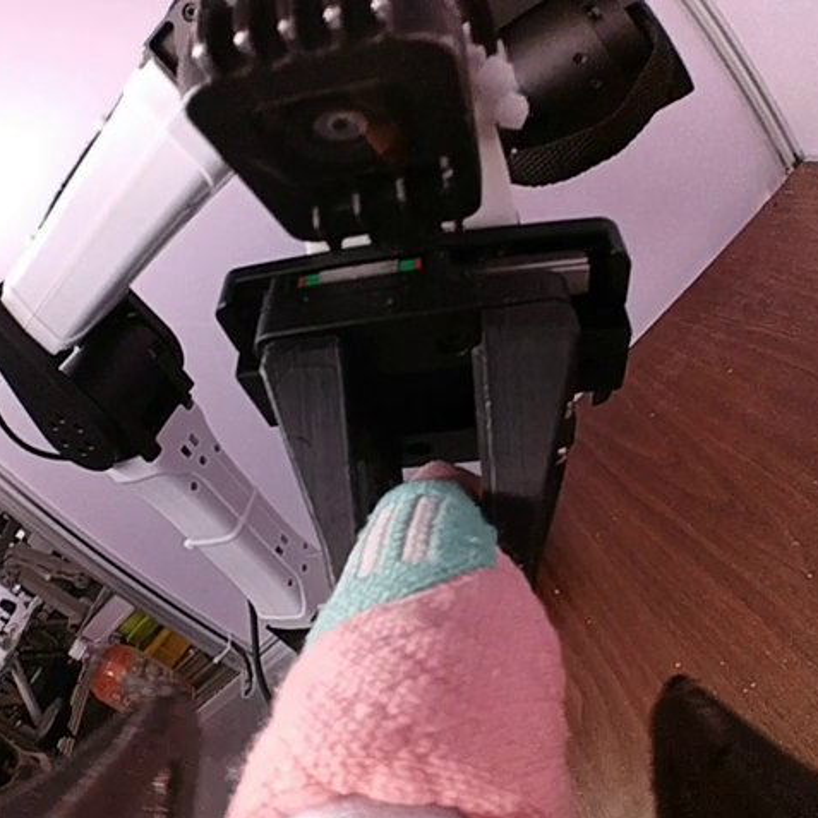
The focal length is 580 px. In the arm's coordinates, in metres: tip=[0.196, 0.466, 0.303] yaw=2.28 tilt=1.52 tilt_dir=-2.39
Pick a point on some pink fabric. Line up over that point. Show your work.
Pink fabric: at (429, 702)
Going straight down, the gripper lands: below the image
Gap right in the image ≈ 0.027 m
Gap up in the image ≈ -0.023 m, after correcting for the viewing angle (in raw pixels, the point is above the landing spot)
Image right, in the arm's axes = (cos(yaw), sin(yaw)) = (cos(2.28), sin(2.28)) = (-0.651, 0.759)
Image up, in the arm's axes = (-sin(yaw), cos(yaw)) = (-0.759, -0.651)
Move = gap right × image right + gap up × image up = 0.027 × (-0.651, 0.759) + (-0.023) × (-0.759, -0.651) = (0.000, 0.035) m
Goal = tip + move = (0.196, 0.466) + (0.000, 0.035) = (0.196, 0.501) m
Distance to move = √(0.000² + 0.035²) = 0.035 m
Lined up before the move (within 0.02 m)? 0.035 ≥ 0.02, so no
